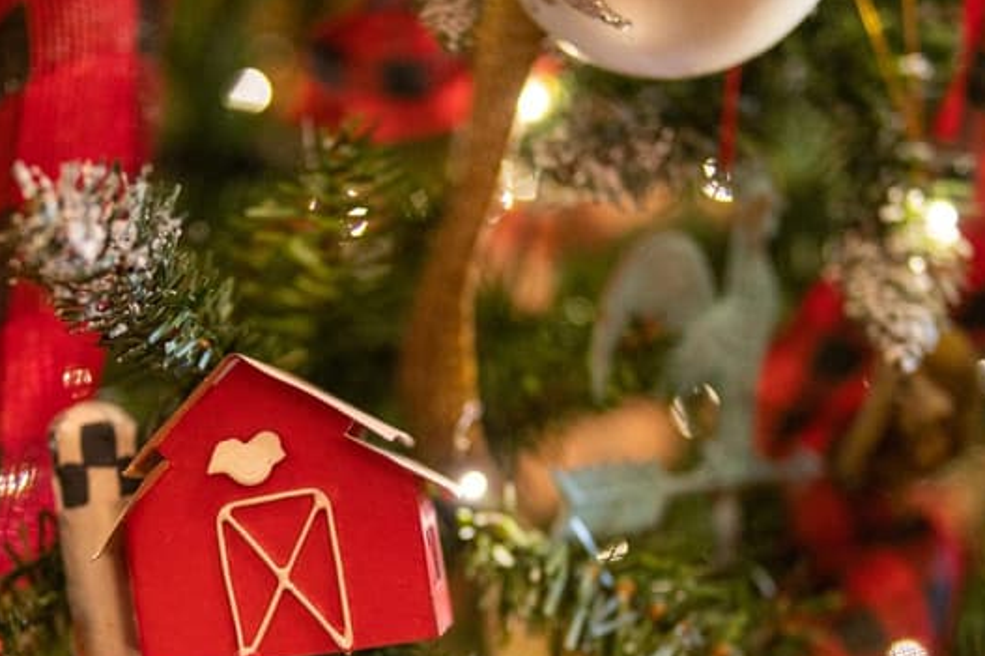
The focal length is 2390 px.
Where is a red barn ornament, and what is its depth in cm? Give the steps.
Location: (275, 527)
Edges: (122, 513), (436, 544)
Span in the image = sqrt((436 - 122)^2 + (544 - 513)^2) = 316 px
True span: about 7.8 cm
Distance = focal length * true span / span in the image = 2390 * 7.8 / 316 = 59.0 cm
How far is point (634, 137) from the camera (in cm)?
75.4
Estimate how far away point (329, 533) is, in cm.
59.3
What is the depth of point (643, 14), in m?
0.63
